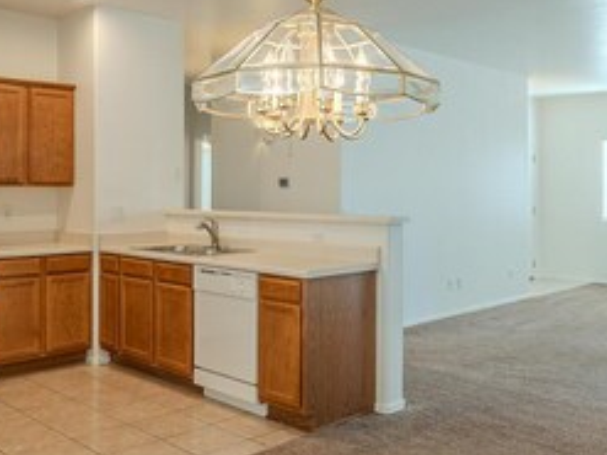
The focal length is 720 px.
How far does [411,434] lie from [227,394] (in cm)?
121

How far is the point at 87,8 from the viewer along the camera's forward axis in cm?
568

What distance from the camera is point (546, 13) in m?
5.74

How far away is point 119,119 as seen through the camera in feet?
19.1

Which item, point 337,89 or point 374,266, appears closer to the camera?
point 337,89

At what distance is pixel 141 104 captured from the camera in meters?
5.96

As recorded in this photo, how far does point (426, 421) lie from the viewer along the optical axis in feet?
14.4

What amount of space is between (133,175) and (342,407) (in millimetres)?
2717

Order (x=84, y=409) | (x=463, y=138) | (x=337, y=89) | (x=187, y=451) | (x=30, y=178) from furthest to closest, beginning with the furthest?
(x=463, y=138) → (x=30, y=178) → (x=84, y=409) → (x=187, y=451) → (x=337, y=89)

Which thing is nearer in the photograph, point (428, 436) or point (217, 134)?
point (428, 436)

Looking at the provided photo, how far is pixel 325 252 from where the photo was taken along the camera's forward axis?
16.3 feet

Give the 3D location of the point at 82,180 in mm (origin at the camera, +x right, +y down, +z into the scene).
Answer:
(-1795, -394, 5870)

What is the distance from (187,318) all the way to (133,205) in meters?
1.45

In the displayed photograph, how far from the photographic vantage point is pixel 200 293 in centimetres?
483

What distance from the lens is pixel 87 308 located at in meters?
5.69

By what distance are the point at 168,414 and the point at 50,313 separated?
1.50 meters

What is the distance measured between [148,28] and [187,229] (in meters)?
1.73

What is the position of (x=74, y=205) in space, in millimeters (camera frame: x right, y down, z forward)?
(-1885, -197, 5980)

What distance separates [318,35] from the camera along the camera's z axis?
6.60ft

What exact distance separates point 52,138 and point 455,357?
3.76m

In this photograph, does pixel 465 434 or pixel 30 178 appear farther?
pixel 30 178

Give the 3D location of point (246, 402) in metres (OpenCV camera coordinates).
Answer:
(-0.34, 1.07, 4.54)

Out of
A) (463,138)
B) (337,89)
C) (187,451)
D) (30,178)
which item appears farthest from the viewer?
(463,138)
